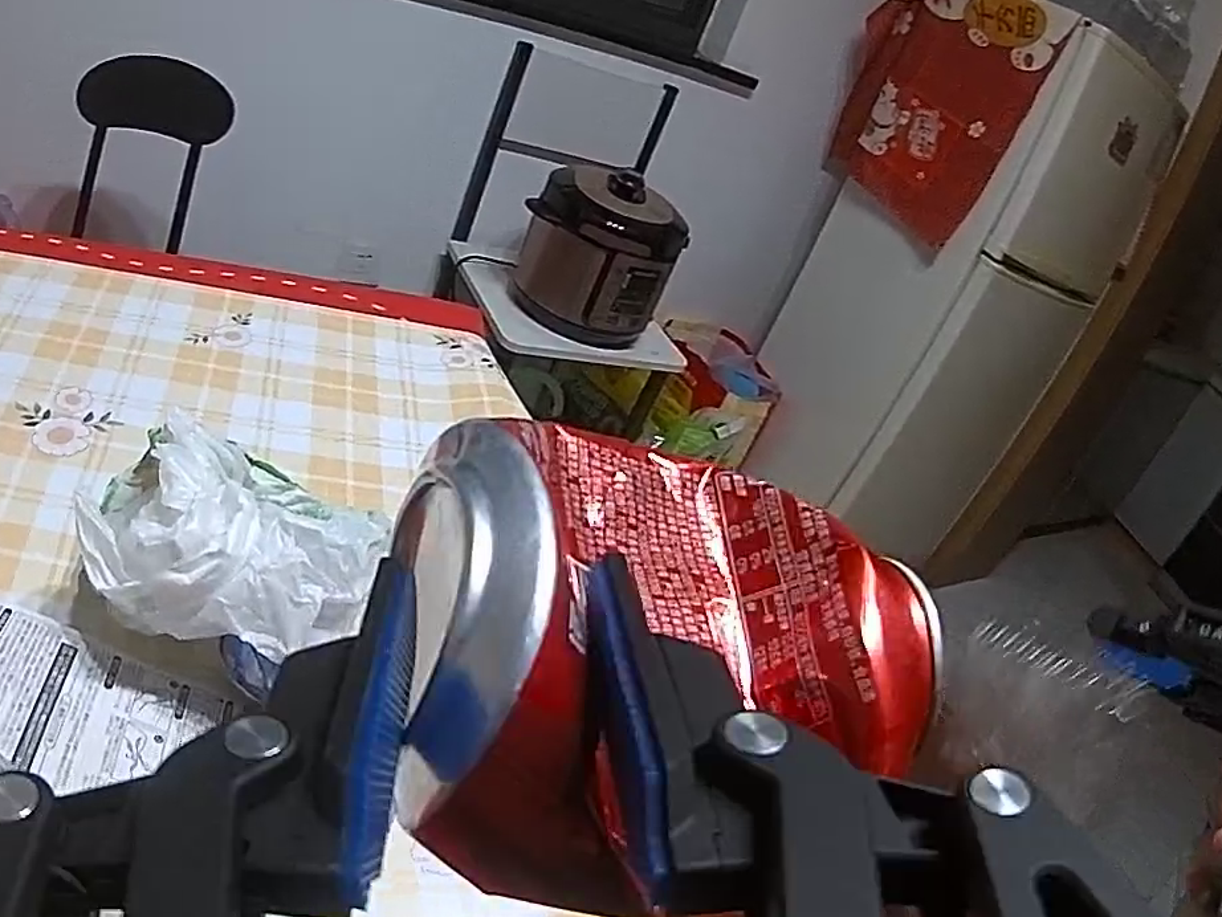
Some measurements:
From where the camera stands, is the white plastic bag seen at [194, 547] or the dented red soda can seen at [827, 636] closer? The dented red soda can.
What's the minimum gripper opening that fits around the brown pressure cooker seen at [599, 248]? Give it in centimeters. Approximately 25.5 cm.
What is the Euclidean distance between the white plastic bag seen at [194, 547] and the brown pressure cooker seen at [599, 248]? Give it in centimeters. Approximately 111.5 cm.
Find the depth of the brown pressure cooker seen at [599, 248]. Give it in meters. Approximately 1.330 m.
